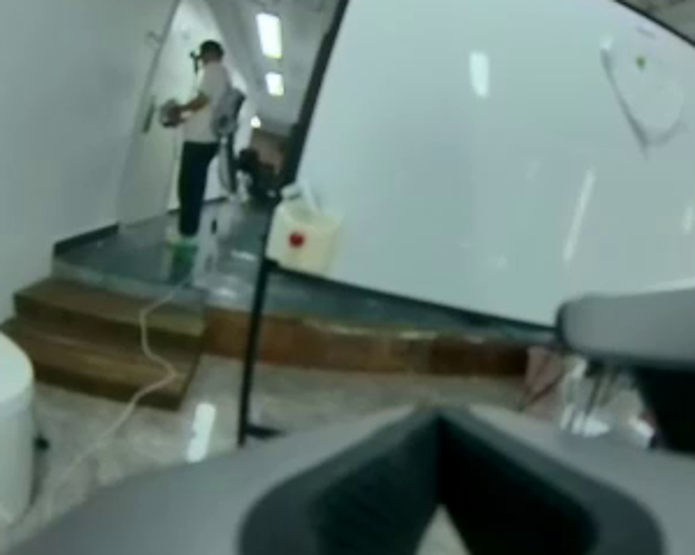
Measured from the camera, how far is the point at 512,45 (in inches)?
24.70

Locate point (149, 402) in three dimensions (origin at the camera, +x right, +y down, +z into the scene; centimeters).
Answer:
(-83.4, 52.5, 142.2)

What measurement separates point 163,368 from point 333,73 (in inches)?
57.44

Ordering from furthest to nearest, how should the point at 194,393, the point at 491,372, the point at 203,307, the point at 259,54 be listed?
the point at 259,54 > the point at 491,372 > the point at 203,307 > the point at 194,393

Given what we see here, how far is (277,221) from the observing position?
67.7 cm

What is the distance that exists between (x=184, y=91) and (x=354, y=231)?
3.451 m

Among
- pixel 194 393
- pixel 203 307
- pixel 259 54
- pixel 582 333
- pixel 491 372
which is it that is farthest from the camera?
pixel 259 54

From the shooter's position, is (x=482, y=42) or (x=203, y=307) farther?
(x=203, y=307)

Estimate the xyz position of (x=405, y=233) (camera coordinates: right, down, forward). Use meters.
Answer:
(0.124, -0.096, 0.750)

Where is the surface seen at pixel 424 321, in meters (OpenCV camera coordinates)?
(0.495, 0.299, 2.275)

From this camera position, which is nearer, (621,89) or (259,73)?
(621,89)

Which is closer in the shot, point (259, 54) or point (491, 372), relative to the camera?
point (491, 372)

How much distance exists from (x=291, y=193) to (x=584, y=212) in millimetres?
669

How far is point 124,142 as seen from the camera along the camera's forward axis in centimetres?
240.0

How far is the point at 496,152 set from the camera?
687 mm

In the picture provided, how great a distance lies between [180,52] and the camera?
2757 mm

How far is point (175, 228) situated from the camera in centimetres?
324.9

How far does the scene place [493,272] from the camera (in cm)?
74.5

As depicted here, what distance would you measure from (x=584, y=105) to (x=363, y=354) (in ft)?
5.710

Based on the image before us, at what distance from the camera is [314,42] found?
12.601ft

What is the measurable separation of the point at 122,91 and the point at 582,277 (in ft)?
9.302

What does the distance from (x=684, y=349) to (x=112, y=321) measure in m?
2.015

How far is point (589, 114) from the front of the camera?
2.087 ft
